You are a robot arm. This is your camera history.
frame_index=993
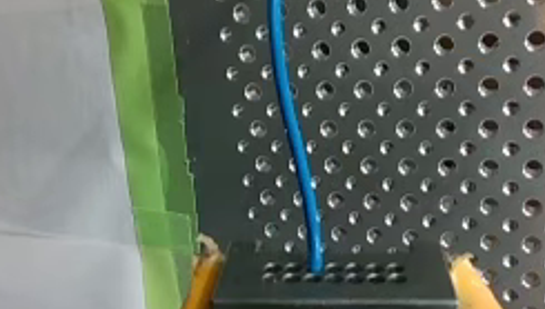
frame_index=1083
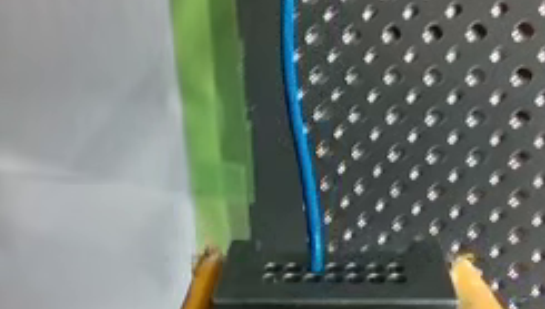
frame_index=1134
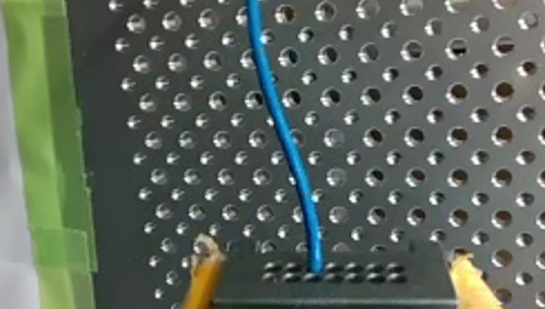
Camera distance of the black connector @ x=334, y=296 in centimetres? 10.8 cm
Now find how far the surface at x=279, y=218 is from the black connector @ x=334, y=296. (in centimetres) 24.2 cm
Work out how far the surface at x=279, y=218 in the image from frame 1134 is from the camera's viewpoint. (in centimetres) 35.0 cm
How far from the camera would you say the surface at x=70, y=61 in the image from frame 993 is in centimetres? 39.6 cm
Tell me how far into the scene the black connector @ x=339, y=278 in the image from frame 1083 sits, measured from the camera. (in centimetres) 11.4 cm
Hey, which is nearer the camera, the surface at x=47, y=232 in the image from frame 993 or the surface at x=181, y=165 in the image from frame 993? the surface at x=181, y=165 in the image from frame 993
